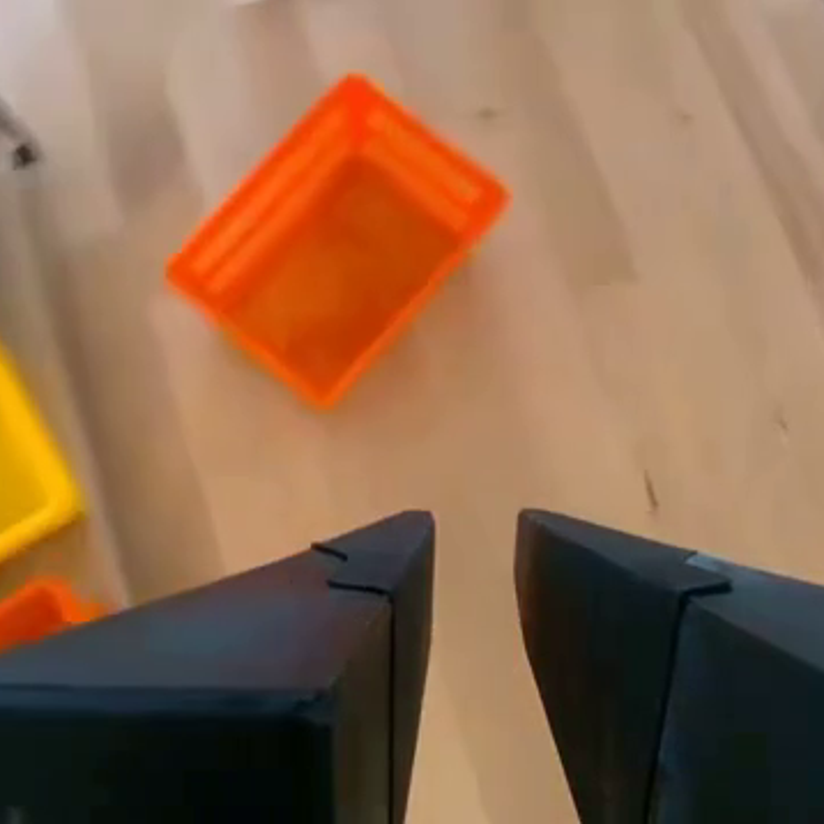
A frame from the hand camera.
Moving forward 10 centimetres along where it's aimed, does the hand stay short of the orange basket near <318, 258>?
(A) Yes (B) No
A
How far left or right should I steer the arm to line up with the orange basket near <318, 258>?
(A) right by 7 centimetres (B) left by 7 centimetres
B
